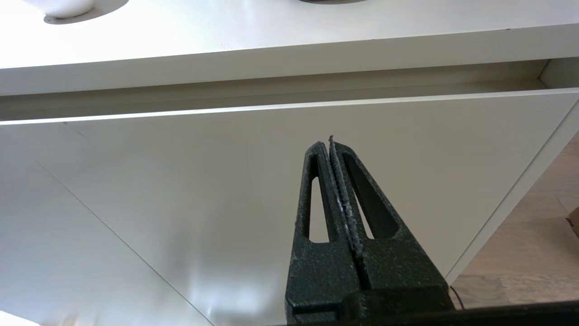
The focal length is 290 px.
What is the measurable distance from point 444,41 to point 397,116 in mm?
67

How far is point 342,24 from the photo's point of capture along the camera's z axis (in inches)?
8.92

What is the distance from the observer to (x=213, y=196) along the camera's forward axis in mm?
351

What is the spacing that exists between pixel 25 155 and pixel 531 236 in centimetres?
145.3

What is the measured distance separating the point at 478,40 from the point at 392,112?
0.079 m

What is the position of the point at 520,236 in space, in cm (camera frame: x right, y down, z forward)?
(86.6, 26.8, 108.8)

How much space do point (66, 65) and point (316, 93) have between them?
0.218 meters

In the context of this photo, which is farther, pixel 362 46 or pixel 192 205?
pixel 192 205

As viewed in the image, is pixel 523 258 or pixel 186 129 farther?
pixel 523 258

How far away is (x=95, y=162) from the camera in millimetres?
321

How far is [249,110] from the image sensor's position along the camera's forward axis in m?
0.259

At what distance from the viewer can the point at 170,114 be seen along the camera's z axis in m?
0.268

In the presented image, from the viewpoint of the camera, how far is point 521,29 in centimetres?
20.7

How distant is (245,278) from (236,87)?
1.246ft

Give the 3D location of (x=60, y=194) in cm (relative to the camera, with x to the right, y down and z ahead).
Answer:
(-29.6, 3.7, 36.8)

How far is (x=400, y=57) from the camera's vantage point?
0.738ft

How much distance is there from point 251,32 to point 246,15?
2.7 centimetres

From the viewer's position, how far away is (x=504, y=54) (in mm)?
220

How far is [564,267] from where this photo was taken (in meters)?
1.005

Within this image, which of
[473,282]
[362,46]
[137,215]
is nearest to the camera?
[362,46]

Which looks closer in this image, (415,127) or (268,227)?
(415,127)

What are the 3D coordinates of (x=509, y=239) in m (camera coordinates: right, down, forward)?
(0.820, 0.281, 1.085)

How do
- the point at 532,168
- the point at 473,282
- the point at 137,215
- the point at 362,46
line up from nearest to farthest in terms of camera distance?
the point at 362,46 < the point at 532,168 < the point at 137,215 < the point at 473,282
